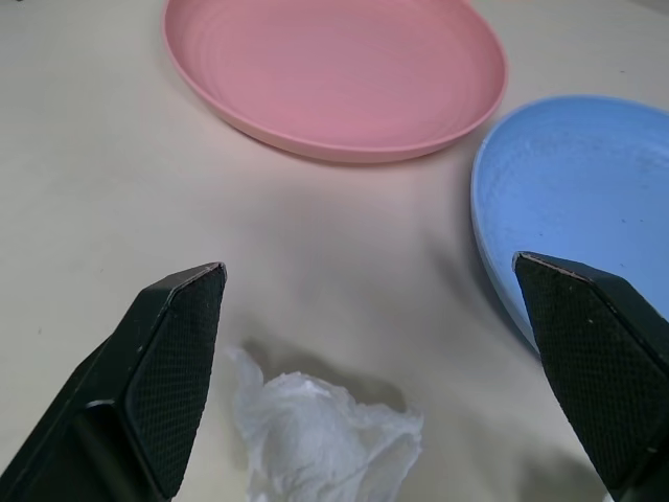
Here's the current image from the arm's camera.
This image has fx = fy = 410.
The estimated distance from pixel (150,443) to the crumpled white tissue seen at (325,440) is 3 inches.
From where the picture was taken, the crumpled white tissue seen at (325,440) is about 5 inches away.
Between pixel (150,443) and pixel (386,455), the one closer to the camera is pixel (150,443).
Looking at pixel (534,214) and pixel (246,75), the one further back is pixel (246,75).
In camera coordinates, pixel (569,190) has a depth of 8 inches.
From the look of it, pixel (277,238) is 7 inches from the camera.
